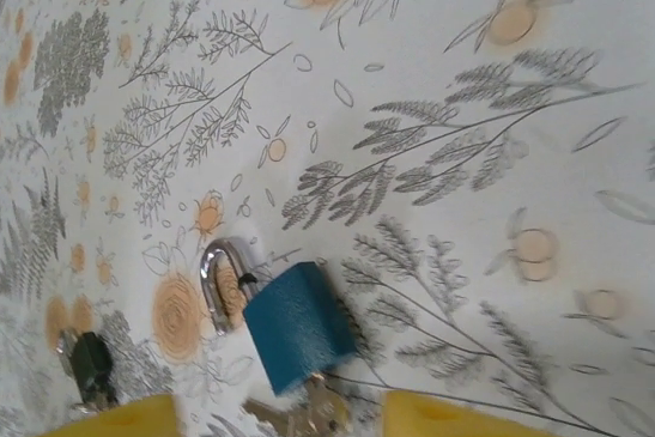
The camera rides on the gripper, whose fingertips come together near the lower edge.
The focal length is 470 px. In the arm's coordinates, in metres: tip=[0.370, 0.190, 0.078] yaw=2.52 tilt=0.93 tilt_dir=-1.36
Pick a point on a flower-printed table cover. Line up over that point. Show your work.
Flower-printed table cover: pixel (559, 96)
Going straight down, the gripper lands at: (428, 378)
Offset right in the image ≈ 0.041 m
Offset up in the image ≈ 0.074 m
Image right, in the arm's axes = (cos(yaw), sin(yaw)) = (cos(2.52), sin(2.52)) = (-0.813, 0.582)
Image up, in the arm's axes = (-sin(yaw), cos(yaw)) = (-0.582, -0.813)
Move = offset right × image right + offset up × image up = 0.041 × (-0.813, 0.582) + 0.074 × (-0.582, -0.813) = (-0.076, -0.036) m
Goal = tip + move = (0.370, 0.190) + (-0.076, -0.036) = (0.294, 0.154) m
Distance to move = √((-0.076)² + (-0.036)²) = 0.084 m
Already lined up (within 0.02 m)? 0.084 ≥ 0.02, so no
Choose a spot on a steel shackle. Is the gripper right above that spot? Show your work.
Steel shackle: pixel (210, 280)
Going straight down, the gripper lands at: (428, 378)
Offset right in the image ≈ -0.099 m
Offset up in the image ≈ 0.034 m
Image right, in the arm's axes = (cos(yaw), sin(yaw)) = (cos(2.52), sin(2.52)) = (-0.813, 0.582)
Image up, in the arm's axes = (-sin(yaw), cos(yaw)) = (-0.582, -0.813)
Move = offset right × image right + offset up × image up = -0.099 × (-0.813, 0.582) + 0.034 × (-0.582, -0.813) = (0.061, -0.085) m
Goal = tip + move = (0.370, 0.190) + (0.061, -0.085) = (0.431, 0.105) m
Distance to move = √(0.061² + (-0.085)²) = 0.105 m
Lined up (within 0.02 m)? 0.105 ≥ 0.02, so no
